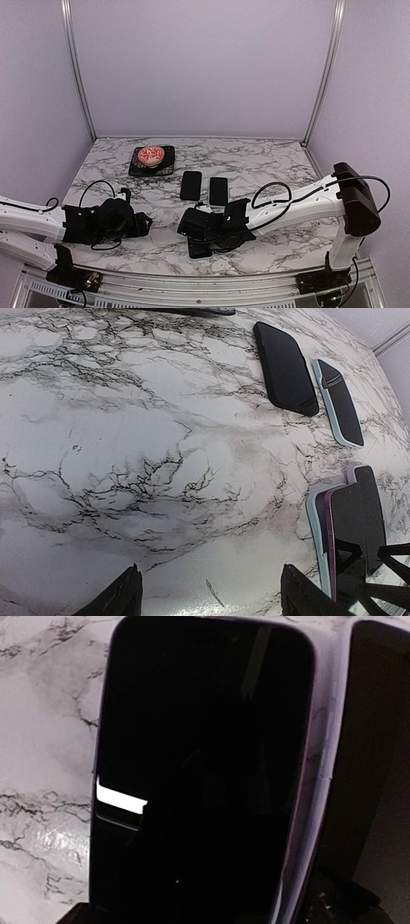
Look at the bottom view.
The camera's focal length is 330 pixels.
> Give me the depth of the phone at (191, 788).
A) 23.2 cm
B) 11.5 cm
B)
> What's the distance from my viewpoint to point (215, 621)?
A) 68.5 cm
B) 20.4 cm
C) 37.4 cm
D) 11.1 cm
D)
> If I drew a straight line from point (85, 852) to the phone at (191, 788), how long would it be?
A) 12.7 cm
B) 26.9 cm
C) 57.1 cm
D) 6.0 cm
D)
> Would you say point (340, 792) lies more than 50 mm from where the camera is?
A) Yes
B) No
A)
